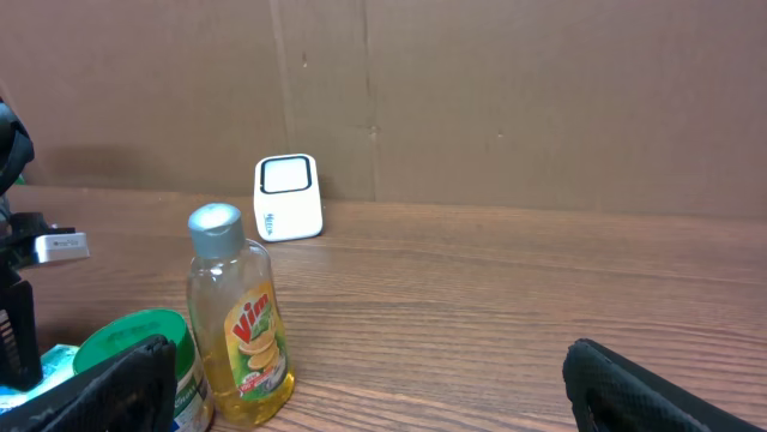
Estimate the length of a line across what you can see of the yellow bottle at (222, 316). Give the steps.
True size ≈ 5.3 cm
Endpoints: (192, 323), (275, 305)
Size in pixels = √((275 − 192)² + (323 − 305)²) = 85 px
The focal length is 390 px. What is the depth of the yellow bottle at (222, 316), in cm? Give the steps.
Depth = focal length × true size / size in pixels = 390 × 5.3 / 85 = 24.3 cm
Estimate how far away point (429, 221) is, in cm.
58.3
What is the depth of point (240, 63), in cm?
61.7
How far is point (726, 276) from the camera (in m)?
0.421
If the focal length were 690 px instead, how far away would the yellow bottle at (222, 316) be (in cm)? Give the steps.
Depth = focal length × true size / size in pixels = 690 × 5.3 / 85 = 43.0 cm
